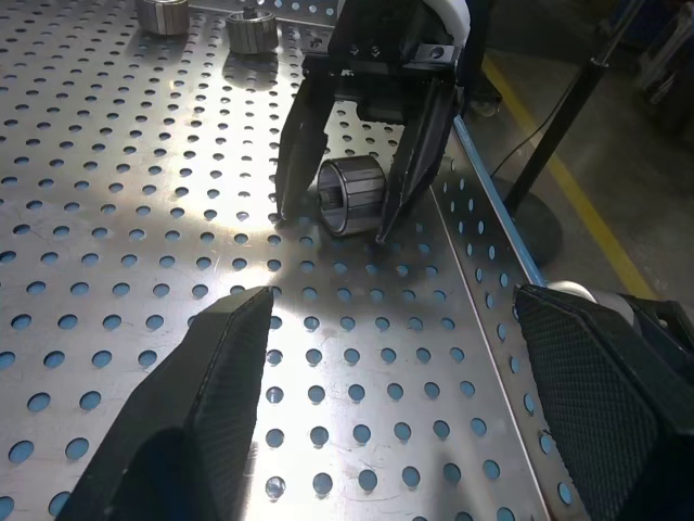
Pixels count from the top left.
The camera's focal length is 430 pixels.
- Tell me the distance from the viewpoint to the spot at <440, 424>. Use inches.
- 6.1 in.
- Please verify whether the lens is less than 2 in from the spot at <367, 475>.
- Nope.
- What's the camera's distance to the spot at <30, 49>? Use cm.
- 26.8 cm.
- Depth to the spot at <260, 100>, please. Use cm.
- 27.8 cm.
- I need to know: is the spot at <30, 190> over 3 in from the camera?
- Yep.
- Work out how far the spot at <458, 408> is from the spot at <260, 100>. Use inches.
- 8.8 in.
